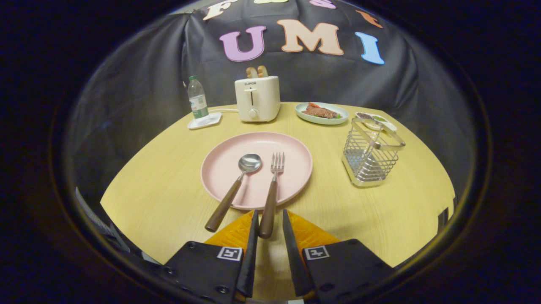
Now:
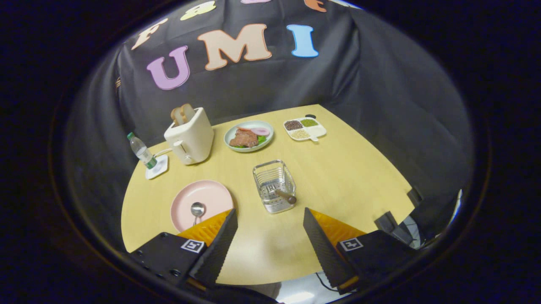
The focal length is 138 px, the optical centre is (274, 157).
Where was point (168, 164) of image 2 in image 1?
[220, 119]
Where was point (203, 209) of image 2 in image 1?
[259, 164]
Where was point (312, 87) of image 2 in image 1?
[378, 92]
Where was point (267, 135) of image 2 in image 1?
[343, 115]
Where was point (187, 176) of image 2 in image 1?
[242, 132]
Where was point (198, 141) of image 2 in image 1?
[272, 97]
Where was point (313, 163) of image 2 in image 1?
hidden
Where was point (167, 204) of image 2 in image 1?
[201, 153]
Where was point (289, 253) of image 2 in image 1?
[367, 243]
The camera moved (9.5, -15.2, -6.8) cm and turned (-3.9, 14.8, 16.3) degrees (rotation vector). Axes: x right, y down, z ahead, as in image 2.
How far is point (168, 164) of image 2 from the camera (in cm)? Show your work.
Match in image 1: (220, 119)
Lens distortion: too large to triangulate
Depth ≈ 49.0 cm
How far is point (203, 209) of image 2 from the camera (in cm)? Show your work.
Match in image 1: (259, 164)
Lens distortion: too large to triangulate
Depth ≈ 32.0 cm
